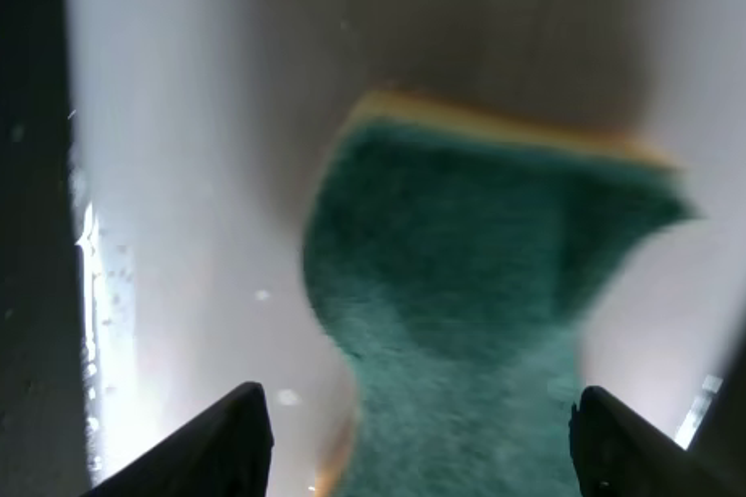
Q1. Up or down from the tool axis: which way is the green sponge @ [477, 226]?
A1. It's up in the gripper's frame.

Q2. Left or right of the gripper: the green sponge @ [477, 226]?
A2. It's right for the green sponge @ [477, 226].

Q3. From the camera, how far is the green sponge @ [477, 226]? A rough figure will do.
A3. I'd say 9 cm.

